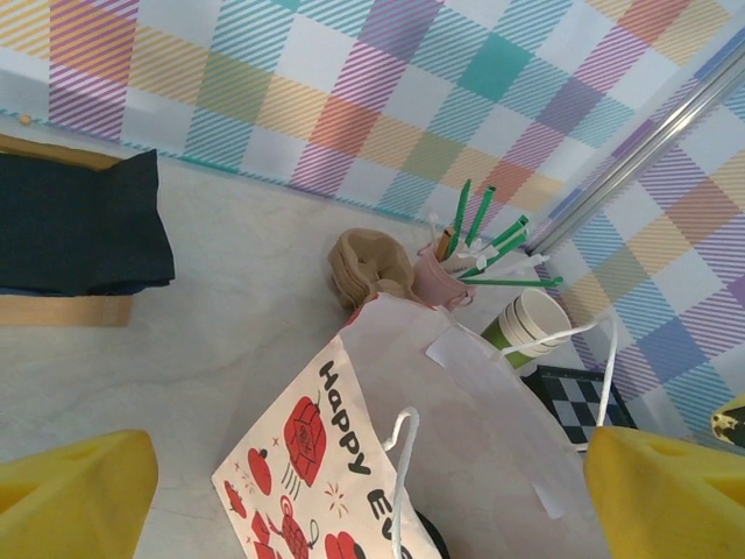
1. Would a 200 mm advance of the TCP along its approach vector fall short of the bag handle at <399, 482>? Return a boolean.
False
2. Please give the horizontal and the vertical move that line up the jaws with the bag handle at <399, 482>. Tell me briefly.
That's 16 mm right and 116 mm down.
